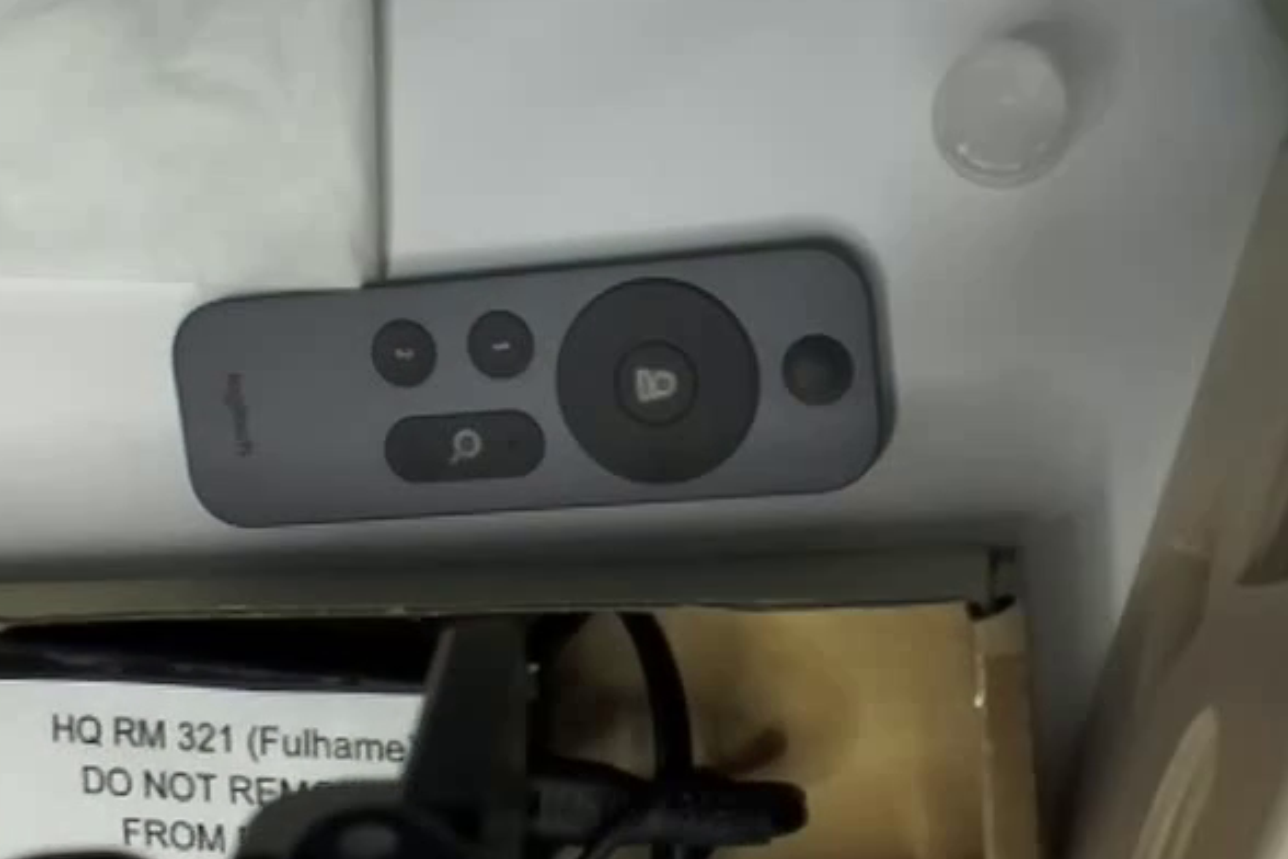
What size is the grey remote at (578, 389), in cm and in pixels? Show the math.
Actual size ≈ 14.0 cm
Edge pixels: (184, 426), (880, 361)
Size in pixels = √((880 - 184)² + (426 - 361)²) = 699 px
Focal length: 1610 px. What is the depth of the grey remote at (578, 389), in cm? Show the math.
Distance from the camera = focal length × actual size / size in pixels = 1610 × 14.0 / 699 = 32.2 cm
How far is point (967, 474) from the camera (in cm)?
30.1
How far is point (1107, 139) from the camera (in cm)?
28.5
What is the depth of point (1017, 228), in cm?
29.1
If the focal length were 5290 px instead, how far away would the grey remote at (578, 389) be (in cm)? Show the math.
Distance from the camera = focal length × actual size / size in pixels = 5290 × 14.0 / 699 = 106.0 cm
